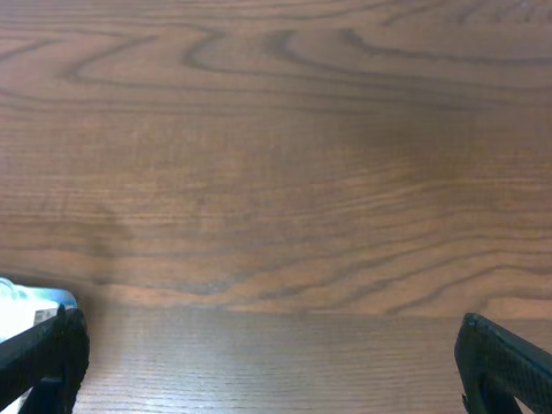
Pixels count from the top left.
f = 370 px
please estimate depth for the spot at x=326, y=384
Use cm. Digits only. 32
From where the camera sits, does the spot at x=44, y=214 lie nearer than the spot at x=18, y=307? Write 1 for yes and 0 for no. 0
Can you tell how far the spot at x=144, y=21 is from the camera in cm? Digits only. 41
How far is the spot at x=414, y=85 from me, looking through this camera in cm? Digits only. 37
